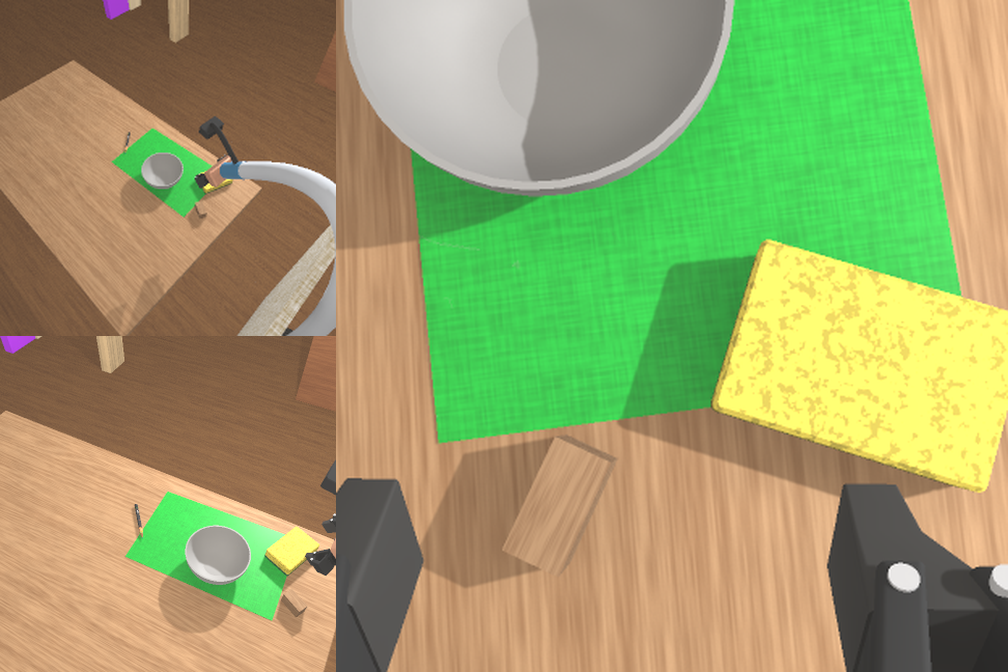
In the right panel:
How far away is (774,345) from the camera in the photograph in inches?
11.69

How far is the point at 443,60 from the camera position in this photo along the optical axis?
0.328 metres

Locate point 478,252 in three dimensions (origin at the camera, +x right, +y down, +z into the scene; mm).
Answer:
(-83, -36, 333)

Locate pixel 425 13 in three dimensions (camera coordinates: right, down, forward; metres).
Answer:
(-0.102, -0.134, 0.321)

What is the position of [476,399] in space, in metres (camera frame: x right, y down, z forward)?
(-0.082, 0.027, 0.326)

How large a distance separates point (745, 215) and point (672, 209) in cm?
3.1

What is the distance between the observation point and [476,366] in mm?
328

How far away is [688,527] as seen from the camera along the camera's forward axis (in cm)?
32.0

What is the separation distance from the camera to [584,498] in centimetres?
29.3

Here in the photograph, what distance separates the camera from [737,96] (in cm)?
33.8

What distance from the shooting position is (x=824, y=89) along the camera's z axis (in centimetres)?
33.7

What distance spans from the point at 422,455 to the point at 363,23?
172mm

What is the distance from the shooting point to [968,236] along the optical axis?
33.0cm

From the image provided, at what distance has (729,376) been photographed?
0.296m
